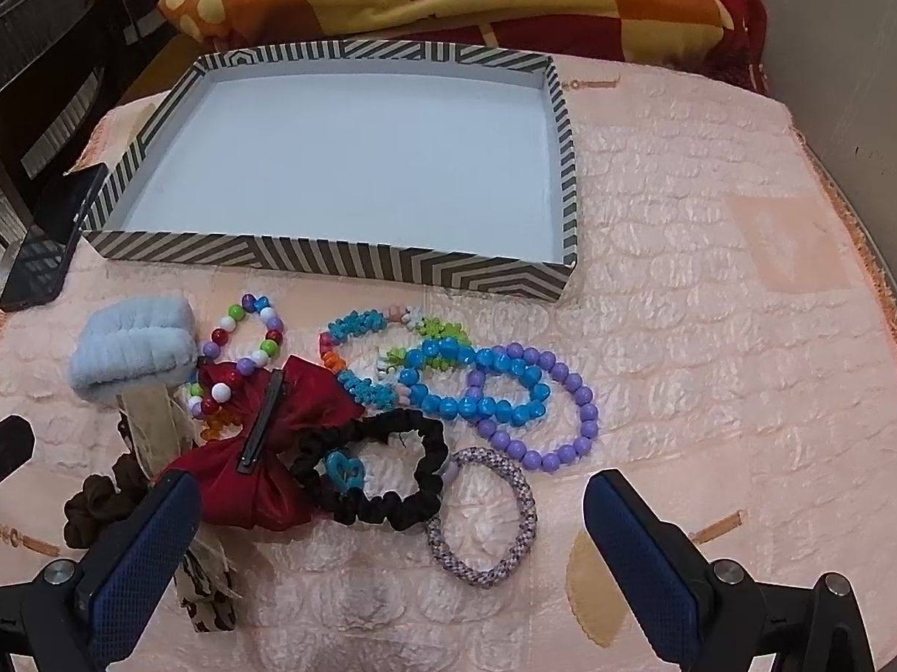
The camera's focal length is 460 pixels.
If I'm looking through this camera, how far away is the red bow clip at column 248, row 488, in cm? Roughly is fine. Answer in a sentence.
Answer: In camera coordinates, the red bow clip at column 248, row 488 has a depth of 18 centimeters.
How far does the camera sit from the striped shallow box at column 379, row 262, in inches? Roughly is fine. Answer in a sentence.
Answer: Measured from the camera, the striped shallow box at column 379, row 262 is 10 inches away.
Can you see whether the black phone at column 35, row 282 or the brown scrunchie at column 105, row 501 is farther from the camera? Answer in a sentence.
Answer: Of the black phone at column 35, row 282 and the brown scrunchie at column 105, row 501, the one with the larger depth is the black phone.
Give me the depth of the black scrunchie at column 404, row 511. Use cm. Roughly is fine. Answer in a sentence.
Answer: From the lens, the black scrunchie at column 404, row 511 is about 19 centimeters away.
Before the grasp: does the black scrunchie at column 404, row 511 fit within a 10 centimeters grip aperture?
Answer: yes
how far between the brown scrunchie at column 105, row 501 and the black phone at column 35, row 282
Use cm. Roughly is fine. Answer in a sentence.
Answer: The distance of the brown scrunchie at column 105, row 501 from the black phone at column 35, row 282 is about 22 centimeters.
